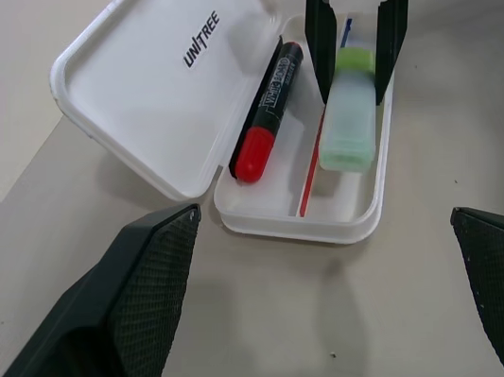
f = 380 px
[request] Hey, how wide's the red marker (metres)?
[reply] 0.016 meters
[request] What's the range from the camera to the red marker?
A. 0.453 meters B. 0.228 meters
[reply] B
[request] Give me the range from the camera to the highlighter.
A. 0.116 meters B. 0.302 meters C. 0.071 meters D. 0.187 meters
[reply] D
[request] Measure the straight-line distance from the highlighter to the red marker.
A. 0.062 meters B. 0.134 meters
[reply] A
